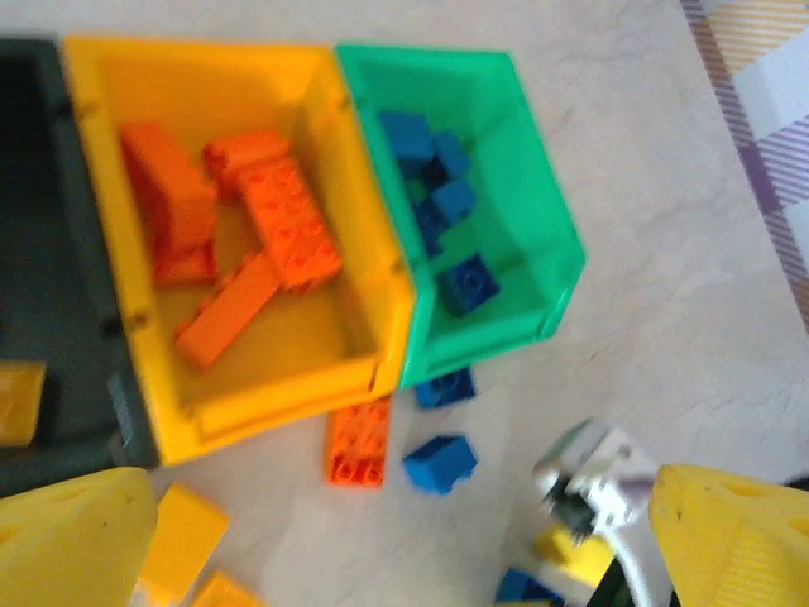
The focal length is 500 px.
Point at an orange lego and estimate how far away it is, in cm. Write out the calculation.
Location: (358, 429)
Endpoints: (352, 485), (361, 404)
Apparent size = √((361 - 352)² + (485 - 404)²) = 81 px
True size ≈ 4.3 cm
Depth = focal length × true size / apparent size = 500 × 4.3 / 81 = 26.5 cm
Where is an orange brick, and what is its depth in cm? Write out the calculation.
Location: (229, 154)
Endpoints: (214, 175), (271, 130)
Apparent size = √((271 - 214)² + (175 - 130)²) = 73 px
True size ≈ 4.1 cm
Depth = focal length × true size / apparent size = 500 × 4.1 / 73 = 28.1 cm
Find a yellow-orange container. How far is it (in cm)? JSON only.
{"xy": [321, 350], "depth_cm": 29.0}
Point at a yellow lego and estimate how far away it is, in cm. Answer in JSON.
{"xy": [192, 525], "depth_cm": 21.9}
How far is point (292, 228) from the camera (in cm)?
25.4
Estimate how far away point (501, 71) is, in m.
0.305
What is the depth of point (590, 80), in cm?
46.7
